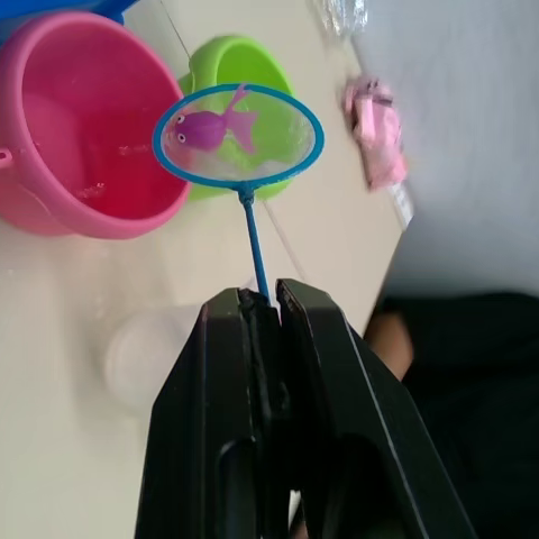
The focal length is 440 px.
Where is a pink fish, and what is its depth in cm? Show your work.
Position in the image: (199, 129)
Endpoints: (179, 115), (255, 119)
Apparent size = √((255 − 179)² + (119 − 115)²) = 76 px
Actual size ≈ 3.8 cm
Distance = focal length × actual size / apparent size = 440 × 3.8 / 76 = 22.0 cm
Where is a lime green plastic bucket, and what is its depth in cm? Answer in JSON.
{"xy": [256, 70], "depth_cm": 34.6}
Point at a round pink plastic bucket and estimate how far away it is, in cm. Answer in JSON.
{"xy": [61, 107], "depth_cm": 27.4}
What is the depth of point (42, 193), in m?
0.20
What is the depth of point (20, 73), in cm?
18.9
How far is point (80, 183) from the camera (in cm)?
28.6
